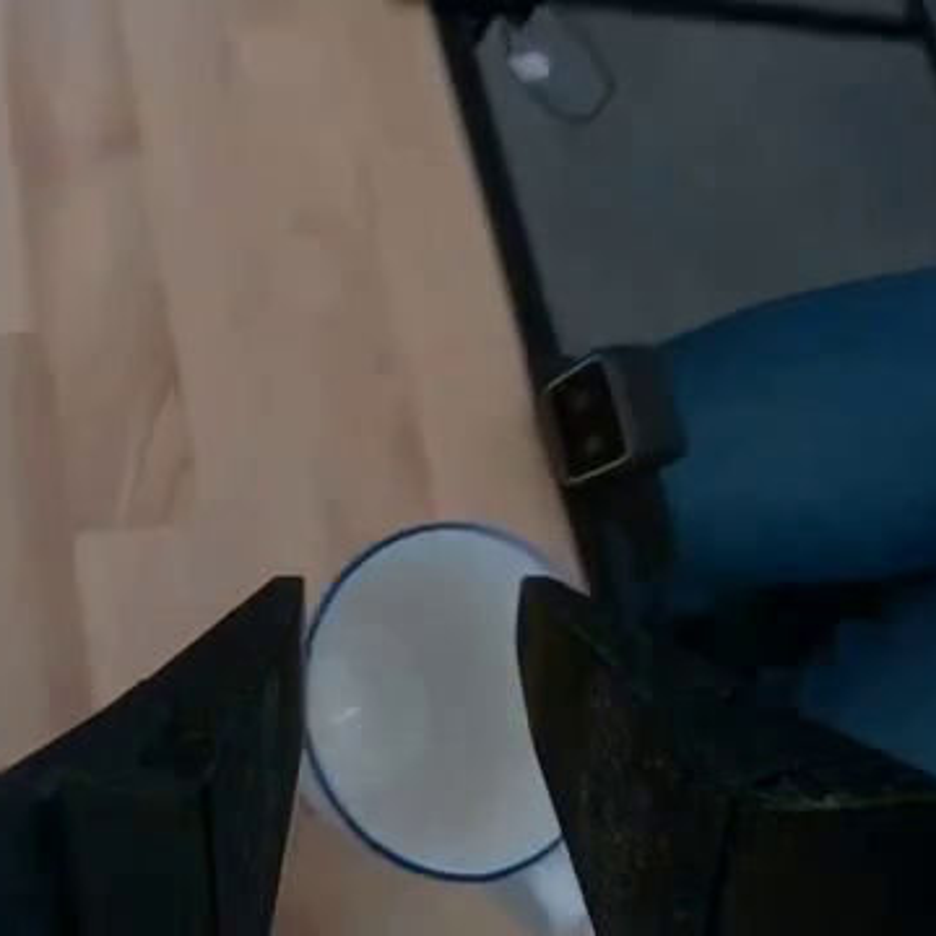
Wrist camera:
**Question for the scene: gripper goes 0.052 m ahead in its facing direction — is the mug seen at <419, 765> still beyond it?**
yep

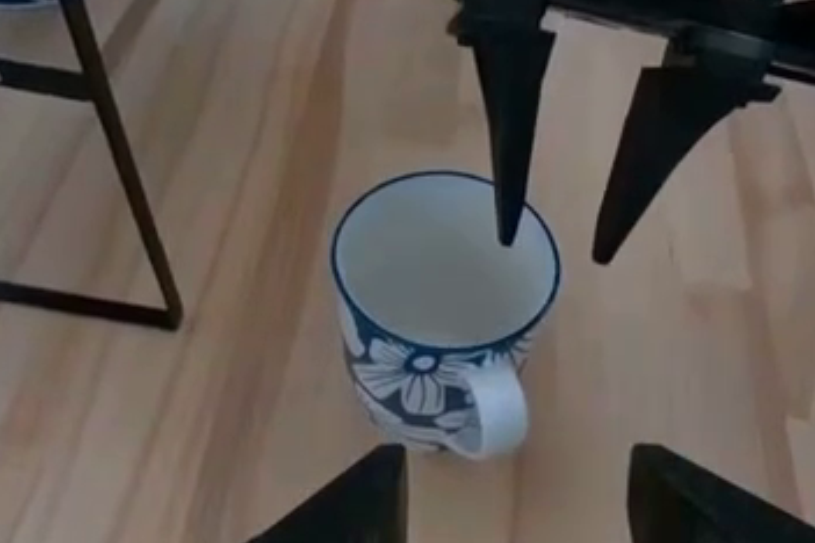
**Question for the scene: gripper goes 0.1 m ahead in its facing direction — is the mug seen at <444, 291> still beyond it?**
yep

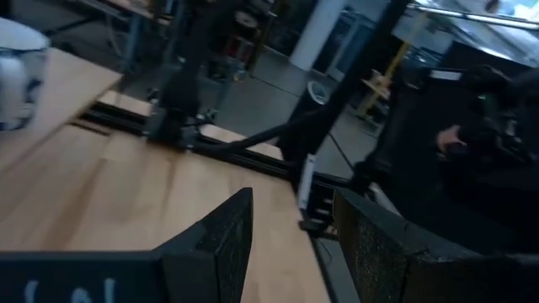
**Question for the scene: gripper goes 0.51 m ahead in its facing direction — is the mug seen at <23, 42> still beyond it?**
nope

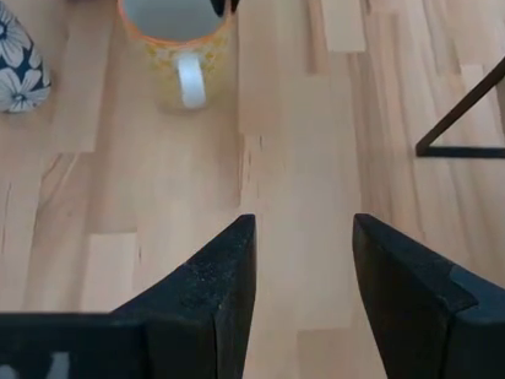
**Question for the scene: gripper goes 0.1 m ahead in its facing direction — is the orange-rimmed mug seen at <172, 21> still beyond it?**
yep

